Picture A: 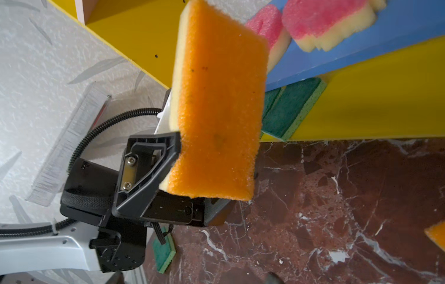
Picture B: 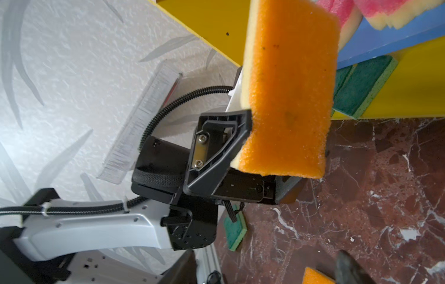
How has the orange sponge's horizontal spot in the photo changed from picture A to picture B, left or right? Right.
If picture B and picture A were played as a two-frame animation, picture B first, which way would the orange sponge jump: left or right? Left.
